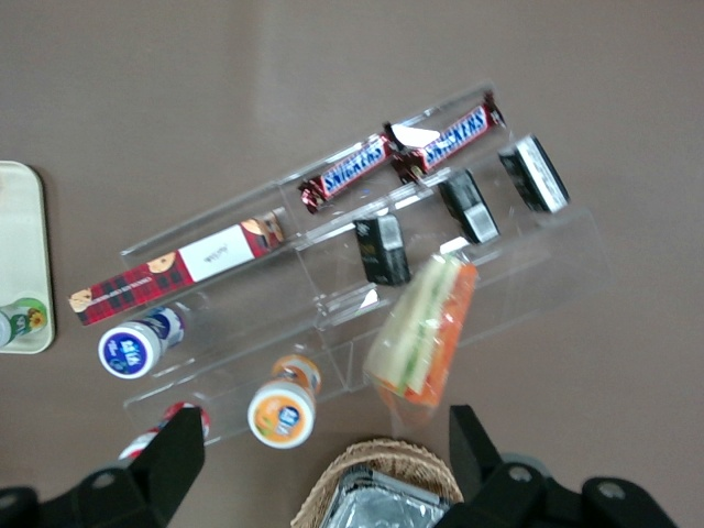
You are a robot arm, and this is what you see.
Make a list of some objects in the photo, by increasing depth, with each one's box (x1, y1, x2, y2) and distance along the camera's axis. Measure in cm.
1. chocolate bar: [498, 135, 570, 213], 40.4 cm
2. chocolate bar: [438, 169, 499, 244], 40.8 cm
3. white bottle: [98, 307, 185, 380], 41.7 cm
4. chocolate bar: [354, 215, 410, 286], 41.8 cm
5. chocolate bar: [69, 209, 284, 326], 45.9 cm
6. chocolate bar: [392, 91, 505, 184], 50.6 cm
7. chocolate bar: [298, 135, 393, 213], 51.0 cm
8. silver foil package: [320, 465, 451, 528], 54.0 cm
9. wicker basket: [290, 439, 463, 528], 56.2 cm
10. green label bottle: [0, 297, 47, 346], 56.4 cm
11. clear plastic tray: [122, 87, 610, 443], 57.7 cm
12. white tray: [0, 161, 55, 354], 58.4 cm

